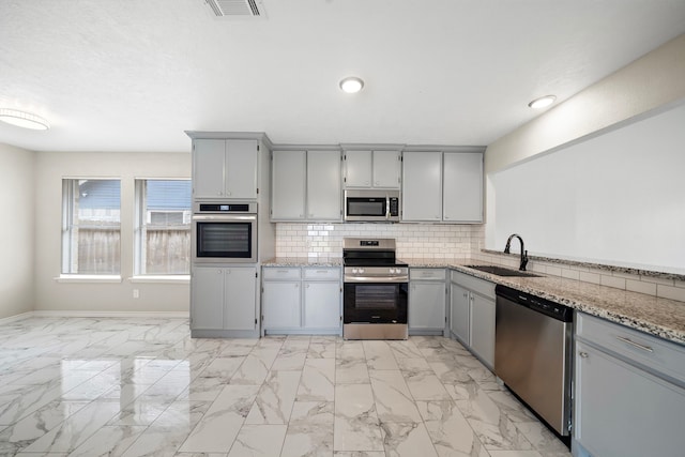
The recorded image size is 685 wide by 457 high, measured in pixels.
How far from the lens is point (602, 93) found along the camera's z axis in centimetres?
198

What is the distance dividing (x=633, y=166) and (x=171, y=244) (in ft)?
20.1

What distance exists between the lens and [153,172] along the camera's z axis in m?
4.10

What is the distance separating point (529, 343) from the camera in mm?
1927

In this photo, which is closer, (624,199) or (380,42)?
(380,42)

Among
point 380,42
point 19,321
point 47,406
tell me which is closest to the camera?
point 380,42

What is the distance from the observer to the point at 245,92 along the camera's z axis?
2.30 m

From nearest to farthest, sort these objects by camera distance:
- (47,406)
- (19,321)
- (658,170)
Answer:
(47,406) < (658,170) < (19,321)

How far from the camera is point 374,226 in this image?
4.00m

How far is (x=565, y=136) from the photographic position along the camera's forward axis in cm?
231

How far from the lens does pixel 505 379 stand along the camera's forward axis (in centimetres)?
222

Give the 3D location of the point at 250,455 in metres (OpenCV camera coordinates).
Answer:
(-0.55, 1.36, 1.58)

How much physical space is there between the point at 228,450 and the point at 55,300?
14.7 ft

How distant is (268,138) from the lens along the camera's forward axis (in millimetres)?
3400

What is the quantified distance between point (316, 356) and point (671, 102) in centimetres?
335

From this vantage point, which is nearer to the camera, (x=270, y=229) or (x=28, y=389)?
(x=28, y=389)

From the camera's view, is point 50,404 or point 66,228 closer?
point 50,404

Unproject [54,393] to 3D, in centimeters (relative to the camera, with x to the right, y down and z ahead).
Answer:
(-238, 136, 217)

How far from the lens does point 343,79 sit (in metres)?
2.07

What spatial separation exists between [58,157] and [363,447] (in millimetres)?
5740

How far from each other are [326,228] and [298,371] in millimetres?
2013

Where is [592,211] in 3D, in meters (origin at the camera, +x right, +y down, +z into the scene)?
(2.98, -0.20, 3.14)

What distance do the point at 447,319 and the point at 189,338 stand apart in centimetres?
327
